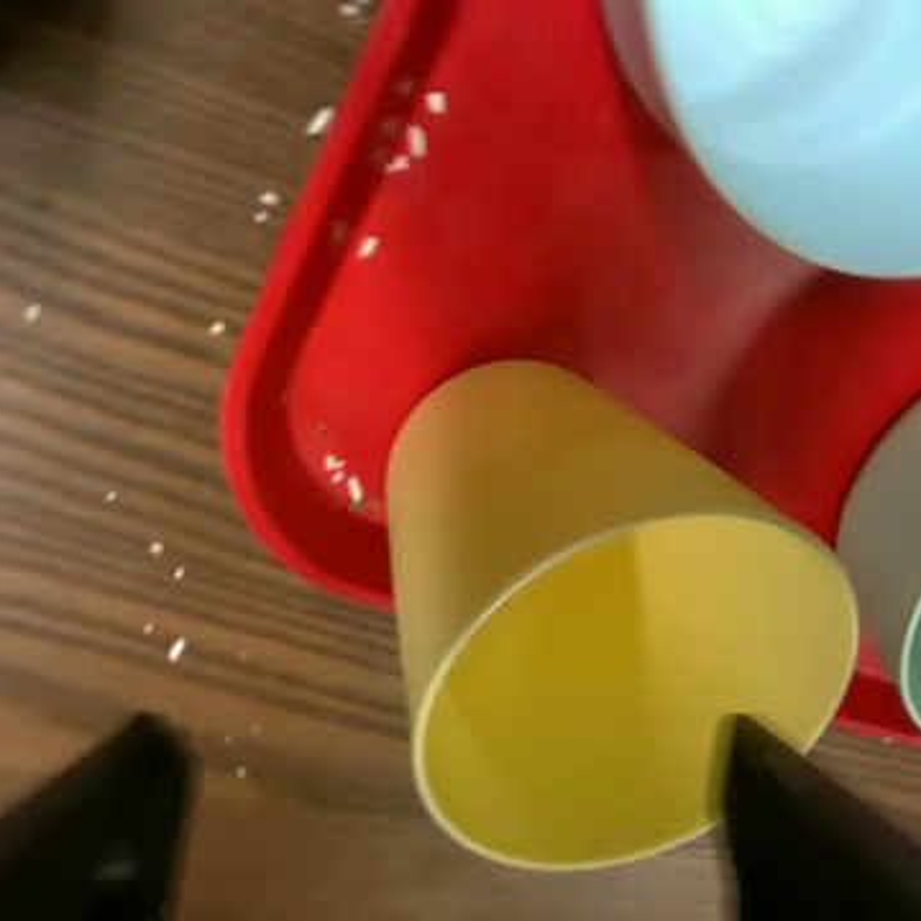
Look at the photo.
which way in the cam pic up or down so the jaws face the pale blue bowl at x=906, y=129
Tell me briefly. -> Up, as the camera sees it.
According to the camera on the gripper, do we move up or down to point at the red tray at x=566, y=254? Answer in a sentence. -> I'd say up.
What is the depth gap between the gripper fingertips and the red tray at x=566, y=254, along the approach direction only (m)? Tell me briefly. -> About 0.113 m, forward only.
depth from camera for the pale blue bowl at x=906, y=129
(in m) Tell me briefly. -> 0.174 m, roughly.
My fingers vs the red tray at x=566, y=254: how far apart, left to right (m)? Tell me briefly. -> Something like 0.026 m right.
The pale blue bowl at x=906, y=129 is on the left or the right of the end effector? Answer in a sentence. -> I'd say right.
